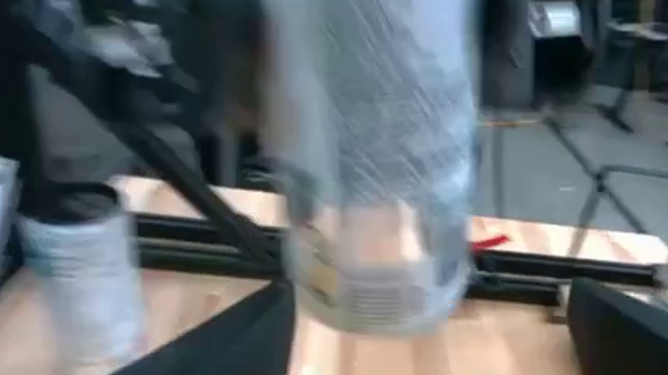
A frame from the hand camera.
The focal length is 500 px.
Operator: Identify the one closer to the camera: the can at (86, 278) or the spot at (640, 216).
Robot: Closer: the can at (86, 278)
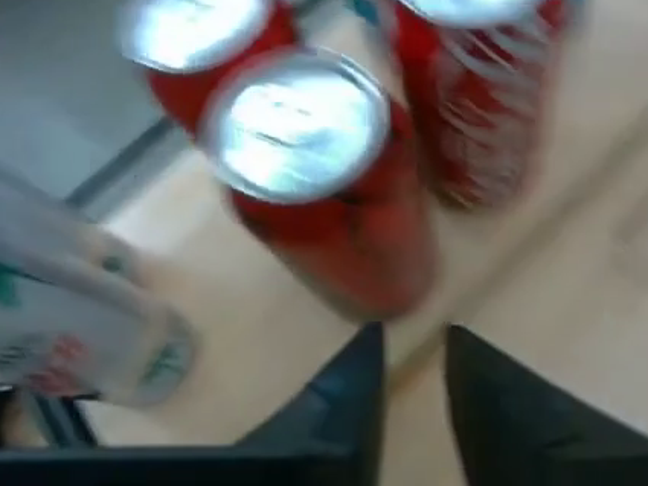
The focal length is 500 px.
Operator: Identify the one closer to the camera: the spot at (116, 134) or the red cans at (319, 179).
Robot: Closer: the red cans at (319, 179)
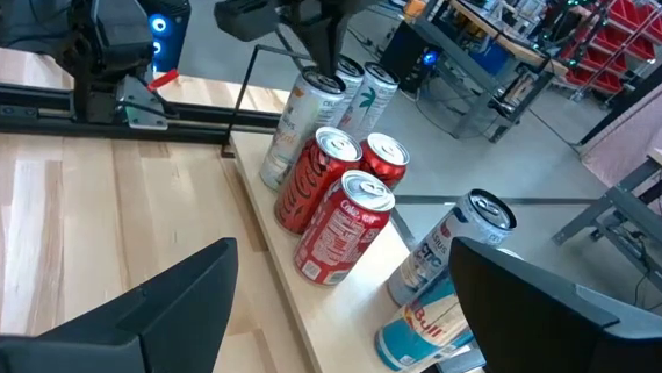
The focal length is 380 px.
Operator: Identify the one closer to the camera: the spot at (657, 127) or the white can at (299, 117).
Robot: Closer: the white can at (299, 117)
